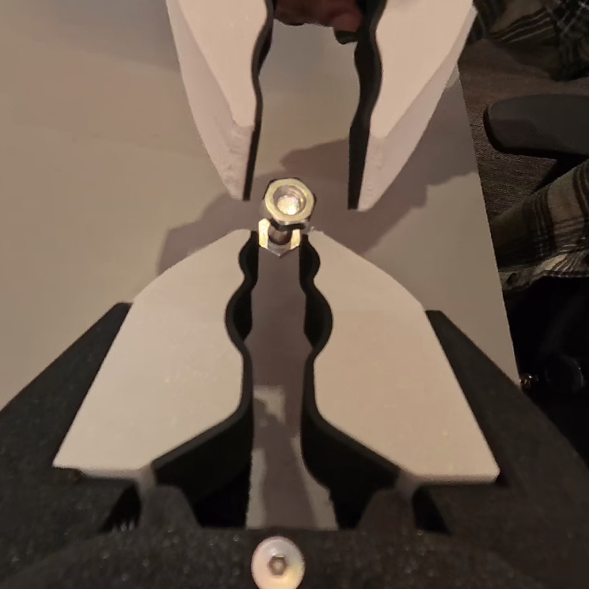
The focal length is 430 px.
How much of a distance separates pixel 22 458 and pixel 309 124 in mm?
339

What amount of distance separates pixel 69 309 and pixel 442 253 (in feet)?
0.871

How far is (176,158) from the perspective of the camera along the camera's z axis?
0.317 meters

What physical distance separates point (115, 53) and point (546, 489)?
398 millimetres

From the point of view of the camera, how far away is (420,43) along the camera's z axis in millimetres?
103

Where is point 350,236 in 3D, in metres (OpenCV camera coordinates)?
(0.042, -0.045, 0.325)

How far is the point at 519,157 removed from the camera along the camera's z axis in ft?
4.492

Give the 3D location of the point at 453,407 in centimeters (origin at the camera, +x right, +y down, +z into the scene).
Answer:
(2.7, 1.9, 7.6)

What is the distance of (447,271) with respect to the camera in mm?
332

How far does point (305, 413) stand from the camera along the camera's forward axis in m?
0.076

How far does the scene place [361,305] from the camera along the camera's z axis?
9.6 centimetres

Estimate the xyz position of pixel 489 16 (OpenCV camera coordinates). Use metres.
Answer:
(0.130, -0.186, 0.280)

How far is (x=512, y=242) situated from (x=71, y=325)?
15.44 inches

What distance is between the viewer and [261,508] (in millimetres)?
251

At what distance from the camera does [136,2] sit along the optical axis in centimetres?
36.2

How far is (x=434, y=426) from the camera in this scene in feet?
0.238
